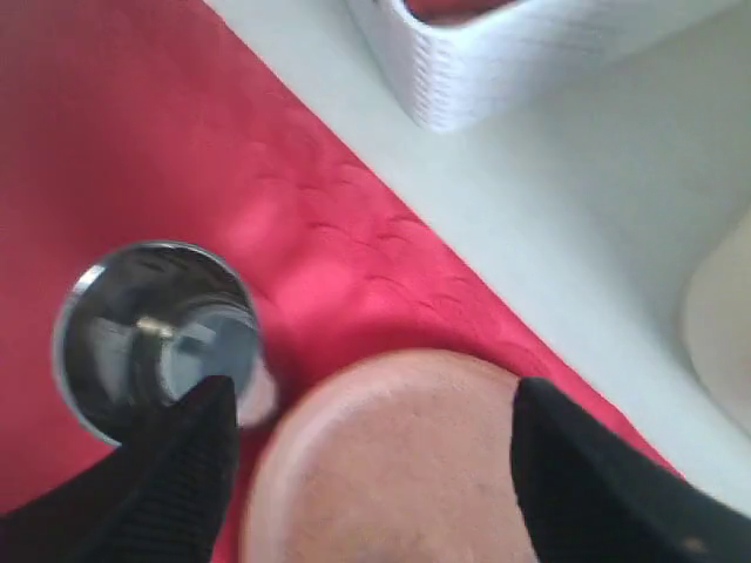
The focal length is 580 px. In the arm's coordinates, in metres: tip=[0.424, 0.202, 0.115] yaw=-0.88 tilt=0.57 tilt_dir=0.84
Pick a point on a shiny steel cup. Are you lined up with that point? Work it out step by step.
Shiny steel cup: at (157, 319)
Going straight down, the gripper lands at: (397, 400)
Gap right in the picture ≈ -0.096 m
Gap up in the picture ≈ 0.031 m
Picture right, in the arm's axes = (cos(yaw), sin(yaw)) = (cos(-0.88), sin(-0.88)) = (0.637, -0.771)
Picture up, in the arm's axes = (-sin(yaw), cos(yaw)) = (0.771, 0.637)
Move = gap right · picture right + gap up · picture up = -0.096 · (0.637, -0.771) + 0.031 · (0.771, 0.637) = (-0.037, 0.094) m
Target = tip + move = (0.424, 0.202) + (-0.037, 0.094) = (0.387, 0.296) m
Distance to move = √((-0.037)² + 0.094²) = 0.101 m
Lined up (within 0.02 m)? 0.101 ≥ 0.02, so no
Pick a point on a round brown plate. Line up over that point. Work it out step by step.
Round brown plate: at (387, 469)
Going straight down, the gripper lands at: (397, 400)
Gap right in the picture ≈ -0.005 m
Gap up in the picture ≈ -0.027 m
Picture right, in the arm's axes = (cos(yaw), sin(yaw)) = (cos(-0.88), sin(-0.88)) = (0.637, -0.771)
Picture up, in the arm's axes = (-sin(yaw), cos(yaw)) = (0.771, 0.637)
Move = gap right · picture right + gap up · picture up = -0.005 · (0.637, -0.771) + (-0.027) · (0.771, 0.637) = (-0.024, -0.013) m
Target = tip + move = (0.424, 0.202) + (-0.024, -0.013) = (0.400, 0.189) m
Distance to move = √((-0.024)² + (-0.013)²) = 0.027 m
Lined up already (within 0.02 m)? 0.027 ≥ 0.02, so no
